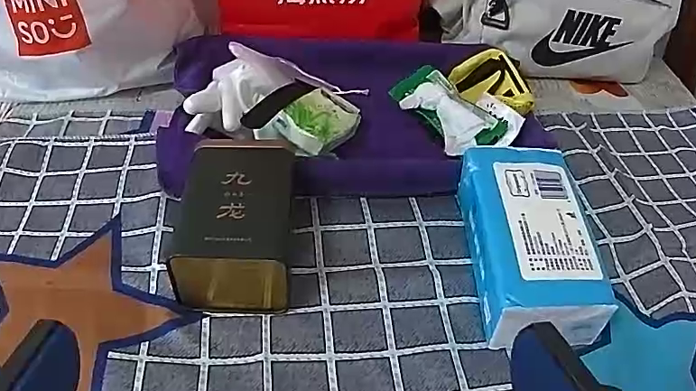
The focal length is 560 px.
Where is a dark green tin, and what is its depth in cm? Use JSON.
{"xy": [230, 228], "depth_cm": 36.7}
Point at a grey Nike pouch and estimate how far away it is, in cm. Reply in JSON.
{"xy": [567, 11], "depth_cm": 57.0}
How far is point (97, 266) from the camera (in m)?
0.415
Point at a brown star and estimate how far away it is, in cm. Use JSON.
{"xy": [66, 300], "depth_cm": 38.9}
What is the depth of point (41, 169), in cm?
50.1
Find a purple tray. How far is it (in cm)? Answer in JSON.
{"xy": [350, 160], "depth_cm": 46.0}
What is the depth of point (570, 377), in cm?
8.8
